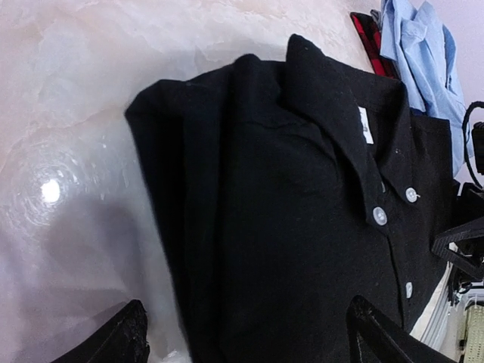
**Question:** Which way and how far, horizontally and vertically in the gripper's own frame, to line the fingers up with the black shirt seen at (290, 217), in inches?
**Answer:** right: 0.7 in, up: 1.0 in

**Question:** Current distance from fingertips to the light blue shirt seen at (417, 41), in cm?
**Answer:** about 32.7 cm

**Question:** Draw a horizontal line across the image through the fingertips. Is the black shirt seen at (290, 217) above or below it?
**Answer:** above

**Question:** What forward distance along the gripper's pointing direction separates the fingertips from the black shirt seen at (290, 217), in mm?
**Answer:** about 28 mm

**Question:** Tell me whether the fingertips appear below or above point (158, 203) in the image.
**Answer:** below

